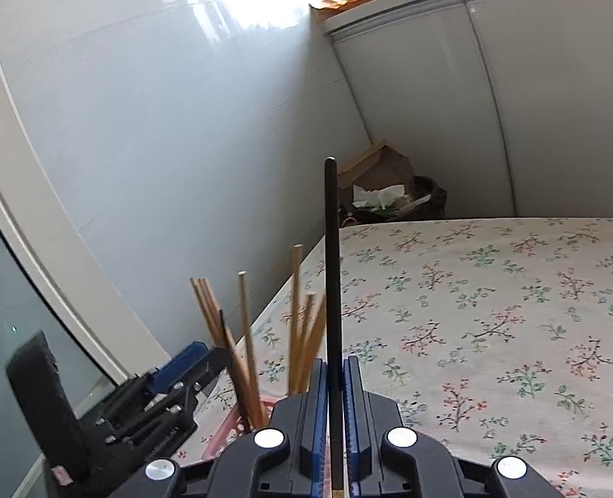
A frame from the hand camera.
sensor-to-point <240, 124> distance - 0.687 meters.
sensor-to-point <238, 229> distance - 0.687 meters.
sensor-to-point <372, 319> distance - 0.465 meters.
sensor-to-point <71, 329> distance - 0.337 meters.
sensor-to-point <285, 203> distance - 0.784 meters.
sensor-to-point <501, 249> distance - 0.458 meters.
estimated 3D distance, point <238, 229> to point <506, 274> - 0.489 meters.
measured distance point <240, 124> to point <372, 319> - 0.476 meters.
